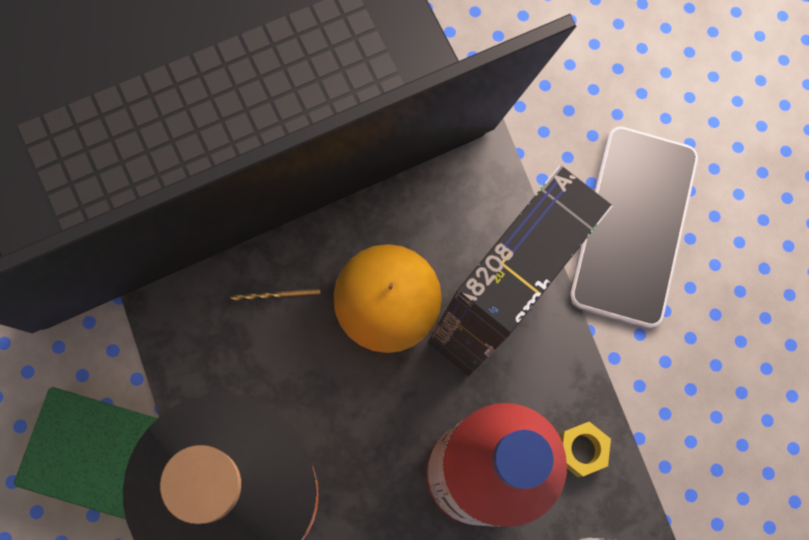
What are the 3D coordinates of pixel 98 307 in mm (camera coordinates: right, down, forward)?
(-213, 26, 743)

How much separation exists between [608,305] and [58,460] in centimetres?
38.8

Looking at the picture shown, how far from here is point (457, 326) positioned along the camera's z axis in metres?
0.65

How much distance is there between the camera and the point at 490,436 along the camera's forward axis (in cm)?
58.3

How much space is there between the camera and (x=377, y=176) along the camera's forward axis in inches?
29.49

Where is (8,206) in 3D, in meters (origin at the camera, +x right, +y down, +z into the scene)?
(-0.274, -0.044, 0.742)

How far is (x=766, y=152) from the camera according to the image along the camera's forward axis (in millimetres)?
804

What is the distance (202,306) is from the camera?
0.75 m

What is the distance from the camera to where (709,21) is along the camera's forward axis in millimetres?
825

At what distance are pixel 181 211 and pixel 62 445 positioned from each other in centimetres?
22.1

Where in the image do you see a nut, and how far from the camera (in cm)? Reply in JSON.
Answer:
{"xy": [597, 442], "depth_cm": 73.2}

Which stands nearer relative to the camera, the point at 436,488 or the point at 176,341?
the point at 436,488

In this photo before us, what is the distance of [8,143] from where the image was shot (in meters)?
0.75

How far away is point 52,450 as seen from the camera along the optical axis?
0.69 m

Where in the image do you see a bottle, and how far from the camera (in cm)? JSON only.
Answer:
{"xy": [216, 481], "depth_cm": 41.9}

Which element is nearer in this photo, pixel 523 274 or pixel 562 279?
pixel 523 274

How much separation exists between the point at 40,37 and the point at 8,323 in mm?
234

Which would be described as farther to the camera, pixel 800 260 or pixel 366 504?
pixel 800 260

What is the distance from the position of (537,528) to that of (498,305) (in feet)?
0.72
